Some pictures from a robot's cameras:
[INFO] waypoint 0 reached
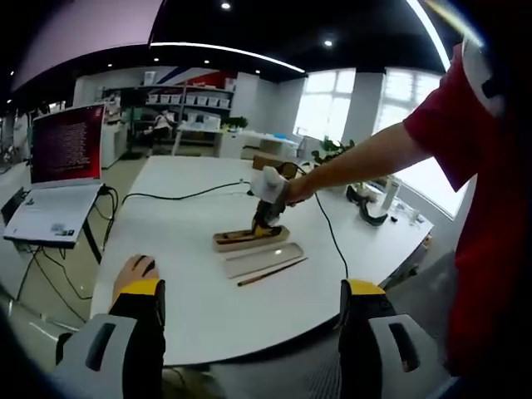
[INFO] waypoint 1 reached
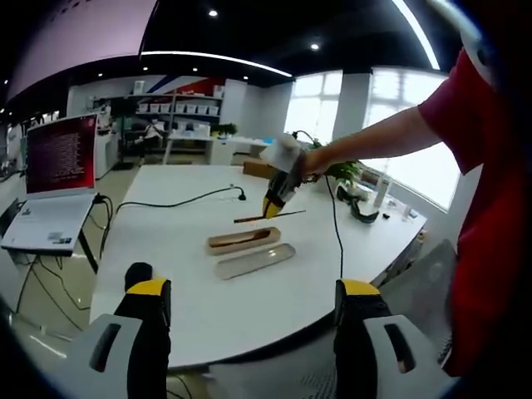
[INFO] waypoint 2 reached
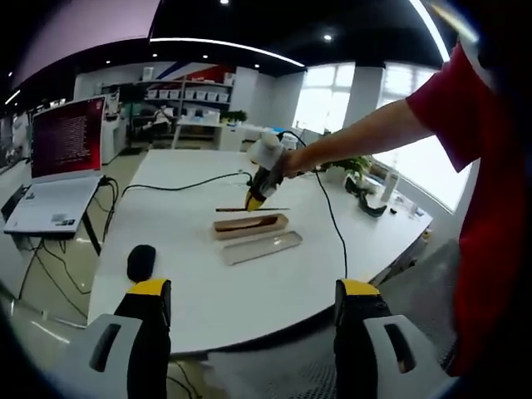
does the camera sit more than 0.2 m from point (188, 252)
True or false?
true
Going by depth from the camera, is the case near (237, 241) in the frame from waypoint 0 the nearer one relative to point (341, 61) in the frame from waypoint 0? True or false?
true
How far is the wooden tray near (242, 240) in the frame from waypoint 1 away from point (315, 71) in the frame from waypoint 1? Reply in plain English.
That's roughly 4.32 m.
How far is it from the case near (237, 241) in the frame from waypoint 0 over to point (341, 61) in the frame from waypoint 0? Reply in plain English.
I get 4.21 m.
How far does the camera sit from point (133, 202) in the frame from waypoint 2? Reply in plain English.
0.48 m from the camera.
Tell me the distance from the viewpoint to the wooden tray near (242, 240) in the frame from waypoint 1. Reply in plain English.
I'd say 0.50 m.
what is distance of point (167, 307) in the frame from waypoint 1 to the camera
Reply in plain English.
0.08 m.
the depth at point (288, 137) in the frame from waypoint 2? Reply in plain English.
Estimated at 3.56 m.
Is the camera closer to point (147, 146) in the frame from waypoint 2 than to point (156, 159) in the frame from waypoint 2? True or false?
false
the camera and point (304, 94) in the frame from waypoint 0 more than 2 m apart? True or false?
true
